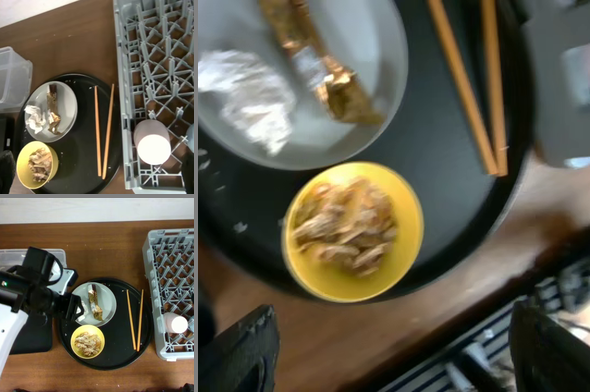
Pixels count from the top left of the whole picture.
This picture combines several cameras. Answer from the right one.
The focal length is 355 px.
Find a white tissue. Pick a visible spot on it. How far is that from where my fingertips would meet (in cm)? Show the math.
Where the fingertips would meet: at (393, 322), depth ~ 9.5 cm
White tissue: at (244, 88), depth ~ 26.1 cm
Forward = object depth - fingertip depth = 26.1 - 9.5 = 16.6 cm
Right of the fingertips ~ -11.2 cm
Down from the fingertips ~ -11.4 cm
Total distance = sqrt(forward**2 + right**2 + down**2) = sqrt(16.6**2 + (-11.2)**2 + (-11.4)**2) = 23.0 cm
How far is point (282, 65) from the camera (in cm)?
30.0
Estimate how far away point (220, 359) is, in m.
0.066
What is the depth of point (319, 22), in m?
0.305
